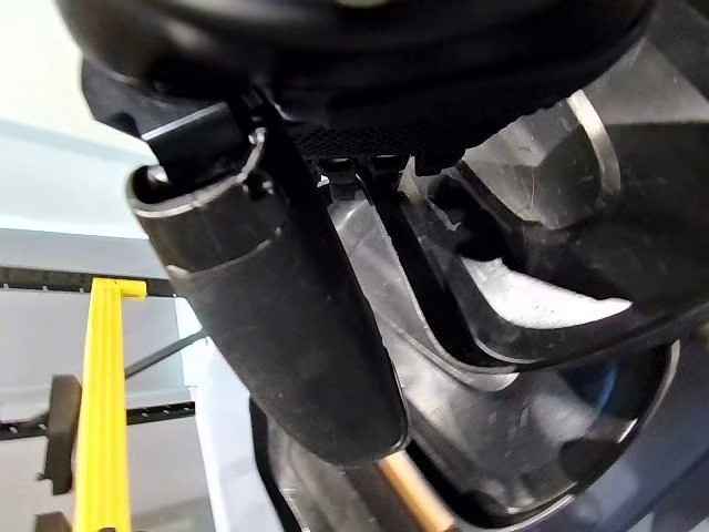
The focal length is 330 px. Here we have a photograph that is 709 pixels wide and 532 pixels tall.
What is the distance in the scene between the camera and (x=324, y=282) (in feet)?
0.236

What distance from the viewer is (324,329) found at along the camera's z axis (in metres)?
0.074

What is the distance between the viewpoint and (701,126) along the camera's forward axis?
0.106 m

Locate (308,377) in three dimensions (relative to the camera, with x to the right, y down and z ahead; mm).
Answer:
(-10, 24, 77)

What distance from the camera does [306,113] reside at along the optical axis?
0.060 metres

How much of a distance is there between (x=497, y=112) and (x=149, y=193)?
66 millimetres

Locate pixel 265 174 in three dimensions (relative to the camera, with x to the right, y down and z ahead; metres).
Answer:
(-0.015, -0.017, 0.059)

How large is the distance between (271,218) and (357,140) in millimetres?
24

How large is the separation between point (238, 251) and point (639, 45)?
16.2 centimetres

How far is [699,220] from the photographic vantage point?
4.19 inches

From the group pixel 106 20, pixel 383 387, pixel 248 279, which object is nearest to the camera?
pixel 106 20

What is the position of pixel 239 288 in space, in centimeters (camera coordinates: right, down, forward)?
(-2.2, 0.3, 6.5)

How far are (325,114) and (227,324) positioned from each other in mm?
45

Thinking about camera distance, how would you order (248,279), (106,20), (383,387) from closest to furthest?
(106,20)
(248,279)
(383,387)

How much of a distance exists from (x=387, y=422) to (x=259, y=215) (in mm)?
69

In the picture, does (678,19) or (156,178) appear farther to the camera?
(678,19)

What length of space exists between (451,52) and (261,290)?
51 millimetres

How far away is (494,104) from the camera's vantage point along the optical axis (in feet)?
0.199

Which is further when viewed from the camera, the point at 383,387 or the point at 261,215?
the point at 383,387

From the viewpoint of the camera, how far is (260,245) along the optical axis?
62 millimetres

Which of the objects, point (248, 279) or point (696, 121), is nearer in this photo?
point (248, 279)

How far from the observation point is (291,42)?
0.047 meters

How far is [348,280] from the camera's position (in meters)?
0.079
